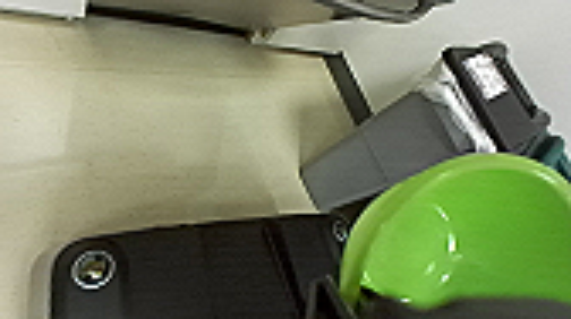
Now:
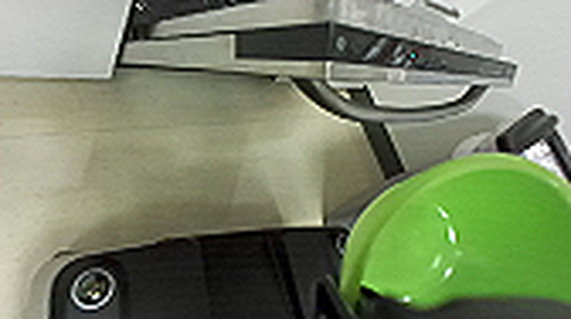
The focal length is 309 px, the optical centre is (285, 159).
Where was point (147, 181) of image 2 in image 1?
[146, 177]
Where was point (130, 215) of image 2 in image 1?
[129, 210]
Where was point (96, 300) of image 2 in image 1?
[97, 280]
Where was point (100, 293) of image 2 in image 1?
[100, 273]
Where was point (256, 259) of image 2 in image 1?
[255, 249]
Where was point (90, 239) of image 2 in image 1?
[89, 233]
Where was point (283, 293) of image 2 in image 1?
[283, 282]
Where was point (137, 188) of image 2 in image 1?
[136, 184]
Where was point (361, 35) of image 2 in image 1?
out of view
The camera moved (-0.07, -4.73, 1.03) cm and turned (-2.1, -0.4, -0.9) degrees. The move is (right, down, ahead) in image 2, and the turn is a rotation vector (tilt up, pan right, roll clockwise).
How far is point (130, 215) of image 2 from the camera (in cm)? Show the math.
Same point in image 1: (129, 210)
Lens distortion: small
Corrected for the turn = (129, 210) rotated by (2.1, 0.4, 0.9) degrees = (132, 196)
Disparity in y = 196 − 215 = -19 px
Pixels from centre = 196 − 159 = 37 px
Depth = (focal length × move down − pixels from centre × move ahead) ÷ disparity = (309 × (-4.73) − 37 × 1.03) ÷ (-19) = (-1461.57 − 38.11) ÷ (-19) = -1499.68 ÷ (-19) = 78.9 cm
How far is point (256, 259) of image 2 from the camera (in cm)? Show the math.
Same point in image 1: (255, 249)
Lens distortion: small
Corrected for the turn = (255, 249) rotated by (2.1, 0.4, 0.9) degrees = (256, 236)
Disparity in y = 236 − 259 = -23 px
Pixels from centre = 236 − 159 = 77 px
Depth = (focal length × move down − pixels from centre × move ahead) ÷ disparity = (309 × (-4.73) − 77 × 1.03) ÷ (-23) = (-1461.57 − 79.31) ÷ (-23) = -1540.88 ÷ (-23) = 67.0 cm
